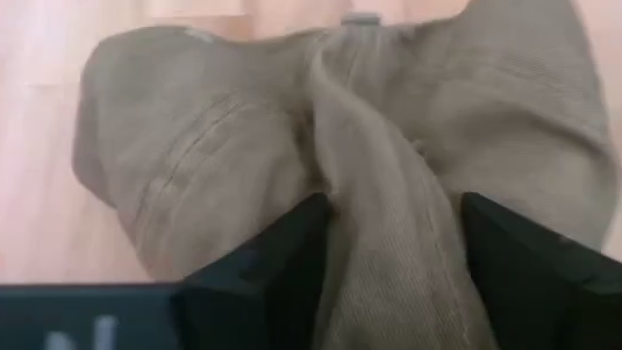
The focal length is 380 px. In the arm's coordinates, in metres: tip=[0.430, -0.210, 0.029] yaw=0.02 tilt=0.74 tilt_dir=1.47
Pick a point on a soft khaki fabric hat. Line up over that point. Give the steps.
Soft khaki fabric hat: at (295, 125)
Spot straight below the gripper: (397, 212)
Gap right in the picture ~ -0.030 m
Gap up in the picture ~ 0.026 m
Picture right, in the arm's axes = (cos(yaw), sin(yaw)) = (cos(0.02), sin(0.02)) = (1.000, 0.020)
Picture up, in the arm's axes = (-sin(yaw), cos(yaw)) = (-0.020, 1.000)
Move = gap right * picture right + gap up * picture up = -0.030 * (1.000, 0.020) + 0.026 * (-0.020, 1.000) = (-0.031, 0.025) m
Goal = tip + move = (0.430, -0.210) + (-0.031, 0.025) = (0.399, -0.185) m
Length of the move = sqrt((-0.031)**2 + 0.025**2) = 0.040 m
Lined up before moving (within 0.02 m)? 0.040 >= 0.02, so no
